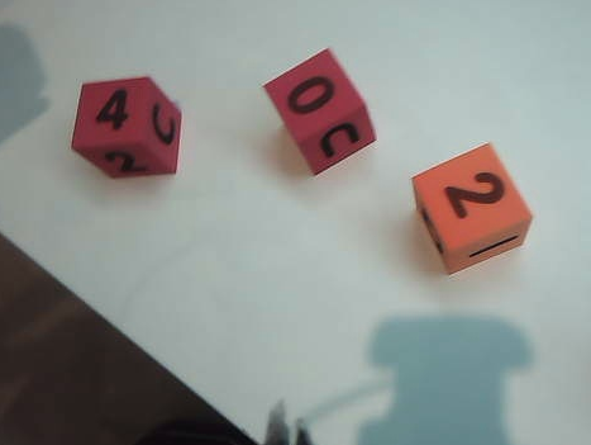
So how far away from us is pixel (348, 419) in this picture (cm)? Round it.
About 34 cm
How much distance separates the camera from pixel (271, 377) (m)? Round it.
About 0.36 m
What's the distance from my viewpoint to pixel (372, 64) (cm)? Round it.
About 42 cm
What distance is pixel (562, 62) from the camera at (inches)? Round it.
About 15 in
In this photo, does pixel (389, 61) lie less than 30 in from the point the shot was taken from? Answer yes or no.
Yes
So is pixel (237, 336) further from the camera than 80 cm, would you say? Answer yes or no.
No
